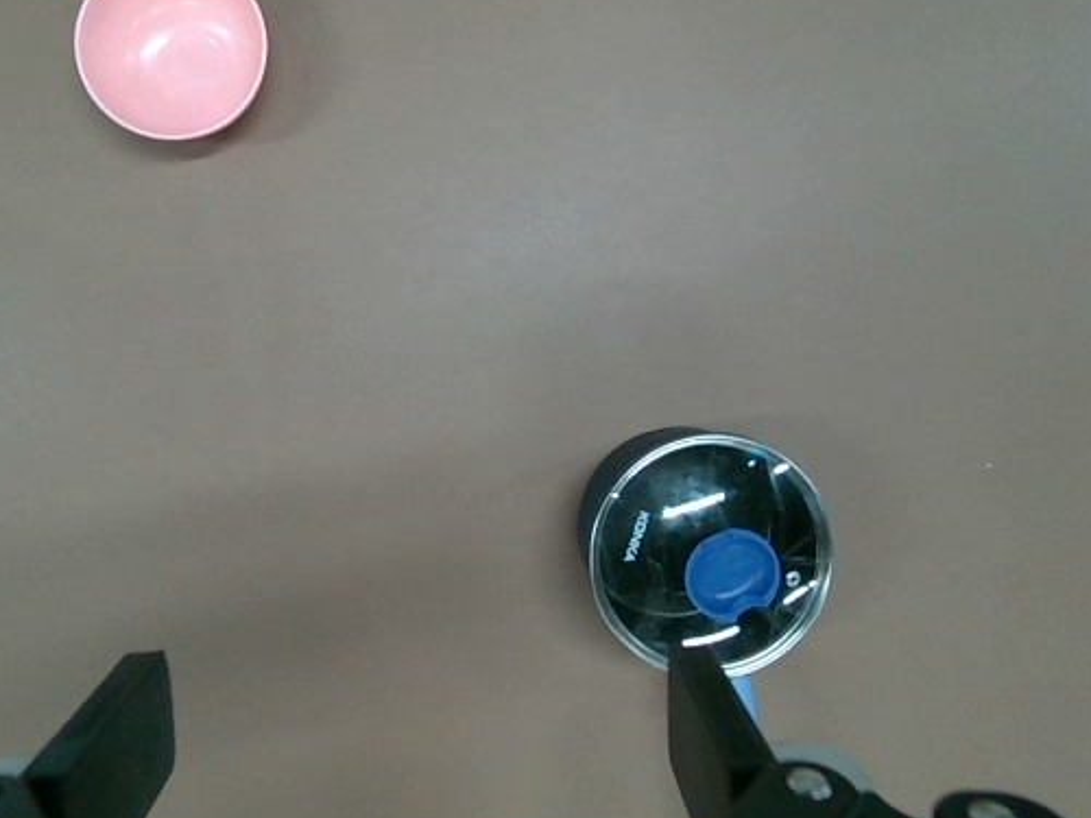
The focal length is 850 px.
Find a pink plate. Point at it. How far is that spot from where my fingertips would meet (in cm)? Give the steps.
Where the fingertips would meet: at (421, 664), depth ≈ 16.4 cm
Pink plate: at (169, 31), depth ≈ 63.8 cm
Ahead = object depth − fingertip depth = 63.8 − 16.4 = 47.4 cm
Right of the fingertips ≈ -22.3 cm
Down from the fingertips ≈ -30.7 cm
Total distance = √(ahead² + right² + down²) = √(47.4² + (-22.3)² + (-30.7)²) = 60.7 cm
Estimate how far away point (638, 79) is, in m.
0.657
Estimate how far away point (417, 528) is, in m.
0.665
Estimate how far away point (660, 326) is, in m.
0.665
